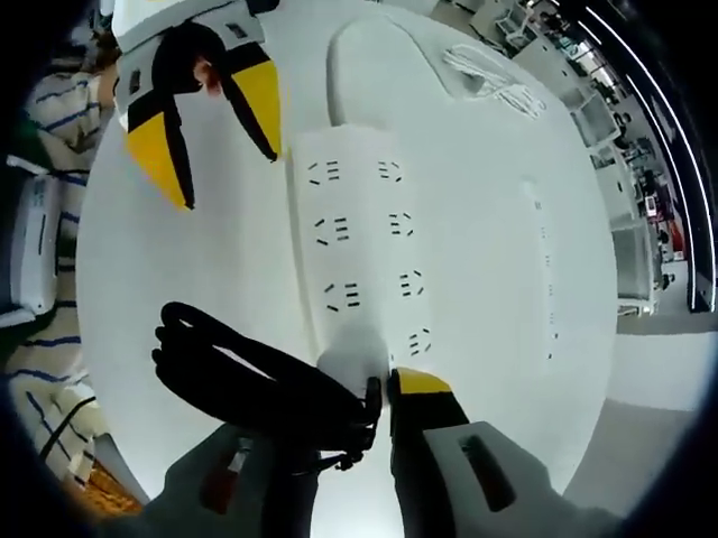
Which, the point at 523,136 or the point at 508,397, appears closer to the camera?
the point at 508,397

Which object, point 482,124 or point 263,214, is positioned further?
point 482,124

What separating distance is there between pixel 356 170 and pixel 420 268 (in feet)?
0.29

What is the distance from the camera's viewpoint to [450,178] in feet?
0.73

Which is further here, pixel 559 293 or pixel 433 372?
pixel 559 293

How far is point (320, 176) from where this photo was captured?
161 mm

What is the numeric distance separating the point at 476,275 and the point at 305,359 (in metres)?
0.18

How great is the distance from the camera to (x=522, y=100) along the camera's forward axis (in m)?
0.26

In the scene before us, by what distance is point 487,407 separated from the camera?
213 millimetres

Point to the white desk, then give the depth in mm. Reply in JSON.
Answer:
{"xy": [191, 269], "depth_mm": 156}

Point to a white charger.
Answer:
[353, 356]

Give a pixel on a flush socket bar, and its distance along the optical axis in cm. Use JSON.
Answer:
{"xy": [549, 285], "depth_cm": 25.7}

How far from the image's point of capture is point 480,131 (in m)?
0.25

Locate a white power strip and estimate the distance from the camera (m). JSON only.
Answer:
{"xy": [365, 247], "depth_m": 0.160}

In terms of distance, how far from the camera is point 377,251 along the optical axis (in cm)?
16.2

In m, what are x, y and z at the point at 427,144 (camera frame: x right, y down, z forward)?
(0.075, -0.130, 0.222)

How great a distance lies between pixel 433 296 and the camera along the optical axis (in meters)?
0.20

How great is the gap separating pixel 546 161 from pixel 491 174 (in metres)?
0.20

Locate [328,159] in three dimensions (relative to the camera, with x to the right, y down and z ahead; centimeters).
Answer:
(-2.2, -7.8, 16.2)

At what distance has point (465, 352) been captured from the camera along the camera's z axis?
0.21m

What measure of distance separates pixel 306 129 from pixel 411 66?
0.20 meters
